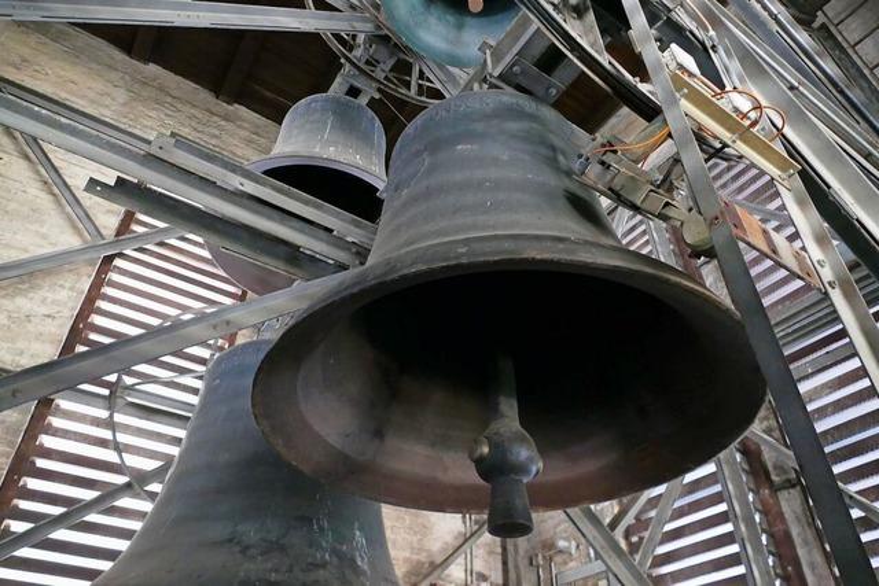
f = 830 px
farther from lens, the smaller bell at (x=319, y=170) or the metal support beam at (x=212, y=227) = The smaller bell.
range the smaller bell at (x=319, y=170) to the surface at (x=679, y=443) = 2.20m.
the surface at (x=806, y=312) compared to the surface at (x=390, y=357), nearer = The surface at (x=390, y=357).
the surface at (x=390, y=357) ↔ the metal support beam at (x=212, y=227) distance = 0.84m.
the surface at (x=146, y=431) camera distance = 5.04m.
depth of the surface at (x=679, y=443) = 1.97m.
